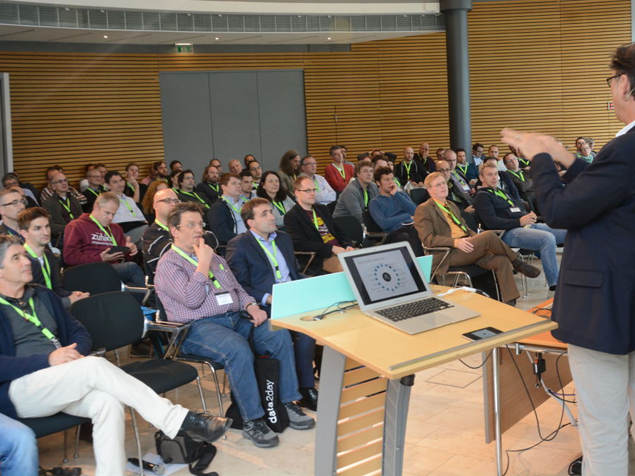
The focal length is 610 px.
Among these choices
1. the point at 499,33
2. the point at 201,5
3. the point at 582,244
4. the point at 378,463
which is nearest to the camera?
the point at 582,244

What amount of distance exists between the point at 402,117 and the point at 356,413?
11399mm

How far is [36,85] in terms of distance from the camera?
10.3 m

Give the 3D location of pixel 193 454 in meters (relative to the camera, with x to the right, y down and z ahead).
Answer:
(-0.60, 1.06, 2.99)

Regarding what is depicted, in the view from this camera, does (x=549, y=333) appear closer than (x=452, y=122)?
Yes

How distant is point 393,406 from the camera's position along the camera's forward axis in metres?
2.20

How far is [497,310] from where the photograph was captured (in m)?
2.20

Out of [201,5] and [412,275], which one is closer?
[412,275]

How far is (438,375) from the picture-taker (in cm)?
404

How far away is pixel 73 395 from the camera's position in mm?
2685

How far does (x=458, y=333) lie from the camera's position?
193cm

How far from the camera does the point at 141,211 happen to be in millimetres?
8941

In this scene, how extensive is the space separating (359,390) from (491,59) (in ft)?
39.7

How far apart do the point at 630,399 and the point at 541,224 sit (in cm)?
449

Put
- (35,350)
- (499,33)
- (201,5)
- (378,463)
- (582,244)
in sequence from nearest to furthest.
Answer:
(582,244) < (378,463) < (35,350) < (201,5) < (499,33)

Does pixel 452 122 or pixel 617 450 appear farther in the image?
pixel 452 122

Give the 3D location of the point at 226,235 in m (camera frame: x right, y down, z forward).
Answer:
(-0.90, -0.03, 6.01)

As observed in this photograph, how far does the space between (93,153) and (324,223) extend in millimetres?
6891

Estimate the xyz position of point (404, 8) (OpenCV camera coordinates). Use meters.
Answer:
(1.49, -3.94, 10.36)

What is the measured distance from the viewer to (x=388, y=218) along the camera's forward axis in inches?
245

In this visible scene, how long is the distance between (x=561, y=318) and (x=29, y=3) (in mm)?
8249

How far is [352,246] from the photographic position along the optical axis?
558cm

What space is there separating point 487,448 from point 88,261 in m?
3.56
